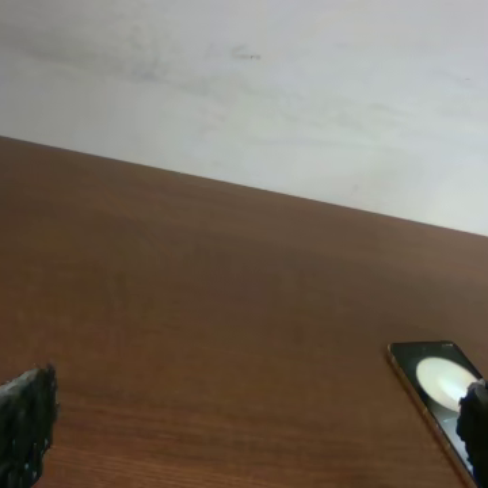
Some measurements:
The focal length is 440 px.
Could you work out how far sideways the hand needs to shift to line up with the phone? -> Around 13.7cm to the right.
